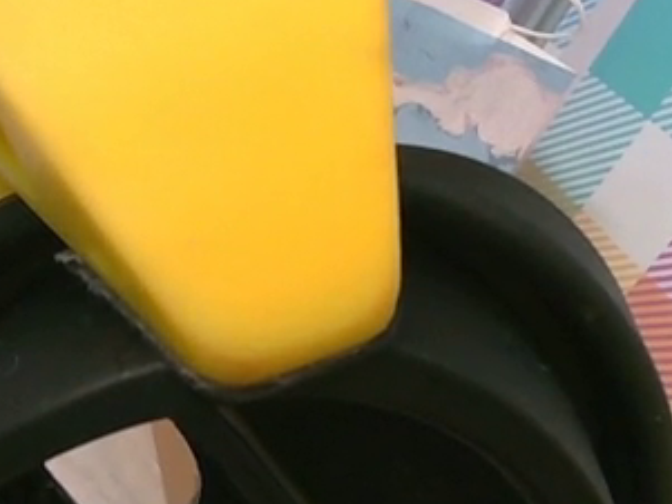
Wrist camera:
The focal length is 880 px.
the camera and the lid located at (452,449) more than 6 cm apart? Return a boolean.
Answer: true
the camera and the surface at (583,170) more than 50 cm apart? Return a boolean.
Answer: true
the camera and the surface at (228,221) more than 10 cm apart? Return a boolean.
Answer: false
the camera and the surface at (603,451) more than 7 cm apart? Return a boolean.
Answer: true
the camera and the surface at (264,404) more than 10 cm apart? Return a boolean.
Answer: false
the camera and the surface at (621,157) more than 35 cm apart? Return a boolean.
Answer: true
